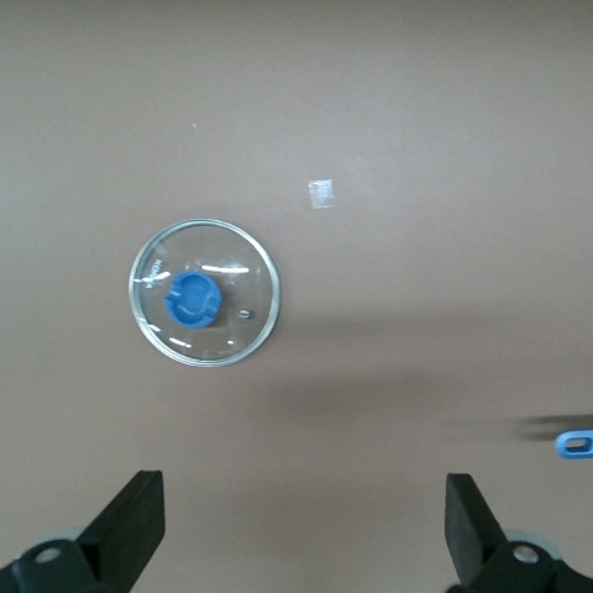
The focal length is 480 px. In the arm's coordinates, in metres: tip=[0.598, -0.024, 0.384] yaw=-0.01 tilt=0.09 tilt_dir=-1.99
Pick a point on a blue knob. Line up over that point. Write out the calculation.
Blue knob: pixel (192, 303)
Going straight down, the gripper lands at: (340, 297)
Offset right in the image ≈ -0.158 m
Offset up in the image ≈ 0.003 m
Image right, in the arm's axes = (cos(yaw), sin(yaw)) = (cos(-0.01), sin(-0.01)) = (1.000, -0.010)
Image up, in the arm's axes = (-sin(yaw), cos(yaw)) = (0.010, 1.000)
Move = offset right × image right + offset up × image up = -0.158 × (1.000, -0.010) + 0.003 × (0.010, 1.000) = (-0.158, 0.005) m
New position = tip + move = (0.598, -0.024) + (-0.158, 0.005) = (0.440, -0.019) m
Length of the move = √((-0.158)² + 0.005²) = 0.158 m
Lined up before the move (within 0.02 m)? 0.158 ≥ 0.02, so no
